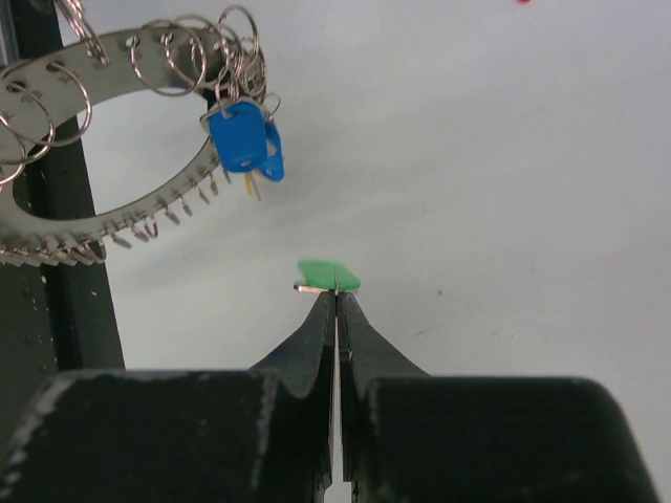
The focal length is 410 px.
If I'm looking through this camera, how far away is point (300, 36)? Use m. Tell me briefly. Point (300, 36) lies at roughly 0.361 metres from the camera.
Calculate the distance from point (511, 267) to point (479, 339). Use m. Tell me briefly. The direct distance between point (511, 267) and point (479, 339) works out to 0.068 metres.
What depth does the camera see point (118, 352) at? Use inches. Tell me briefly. Point (118, 352) has a depth from the camera of 12.0 inches.
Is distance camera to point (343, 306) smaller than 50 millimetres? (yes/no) No
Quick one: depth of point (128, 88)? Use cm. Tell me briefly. Point (128, 88) sits 12.3 centimetres from the camera.
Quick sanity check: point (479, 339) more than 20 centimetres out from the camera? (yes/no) Yes
